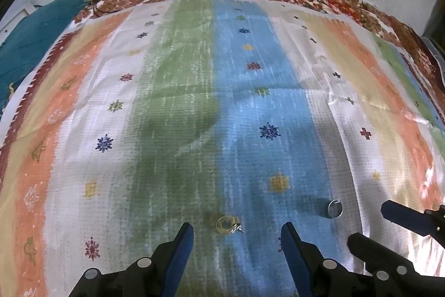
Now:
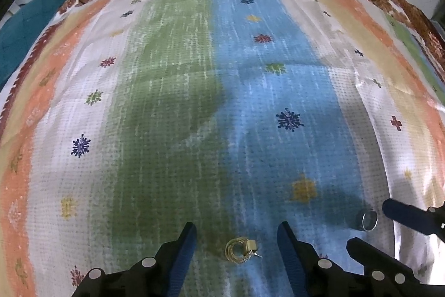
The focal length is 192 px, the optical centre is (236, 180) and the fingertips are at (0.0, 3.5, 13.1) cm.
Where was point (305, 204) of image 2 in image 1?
[280, 194]
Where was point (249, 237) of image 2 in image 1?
[235, 216]
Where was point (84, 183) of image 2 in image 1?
[107, 171]
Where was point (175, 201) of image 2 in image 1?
[181, 187]
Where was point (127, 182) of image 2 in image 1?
[144, 172]
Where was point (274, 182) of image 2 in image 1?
[256, 177]
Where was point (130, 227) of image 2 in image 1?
[144, 204]
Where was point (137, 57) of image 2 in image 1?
[152, 77]
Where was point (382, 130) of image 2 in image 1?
[351, 139]
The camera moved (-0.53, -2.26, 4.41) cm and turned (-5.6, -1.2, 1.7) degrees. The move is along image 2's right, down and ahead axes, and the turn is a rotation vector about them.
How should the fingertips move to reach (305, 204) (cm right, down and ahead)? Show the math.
Match in image 1: (280, 194)
Lens distortion: small
Without the rotation = (280, 194) rotated by (5.6, 1.2, -1.7) degrees = (284, 174)
Shift in y = 174 - 204 = -30 px
Pixels from centre = 174 - 180 = -6 px
Depth = (focal length * move down - pixels from centre * move ahead) / shift = (192 * (-2.26) - (-6) * 4.41) / (-30) = (-433.92 - (-26.46)) / (-30) = -407.46 / (-30) = 13.6 cm
Right of the camera: about 5.2 cm
Down from the camera: about 1.8 cm
From the fingertips = (right, down, depth) - fingertips = (5.2, 1.8, 13.6) - (0.0, 3.5, 13.1) = (5.2, -1.7, 0.5) cm
Is that point where the fingertips would close? no
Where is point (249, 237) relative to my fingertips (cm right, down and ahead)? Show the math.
Match in image 1: (235, 216)
Lens distortion: small
Without the rotation = (235, 216) rotated by (5.6, 1.2, -1.7) degrees = (240, 197)
Shift in y = 197 - 237 = -40 px
Pixels from centre = 197 - 180 = 17 px
Depth = (focal length * move down - pixels from centre * move ahead) / shift = (192 * (-2.26) - 17 * 4.41) / (-40) = (-433.92 - 74.97) / (-40) = -508.89 / (-40) = 12.7 cm
Right of the camera = (x - centre x) * depth / focal length = (249 - 236) * 12.7 / 192 = 0.9 cm
Down from the camera = (y - centre y) * depth / focal length = (237 - 180) * 12.7 / 192 = 3.8 cm
From the fingertips = (right, down, depth) - fingertips = (0.9, 3.8, 12.7) - (0.0, 3.5, 13.1) = (0.9, 0.3, -0.4) cm
Is that point where the fingertips would close? yes
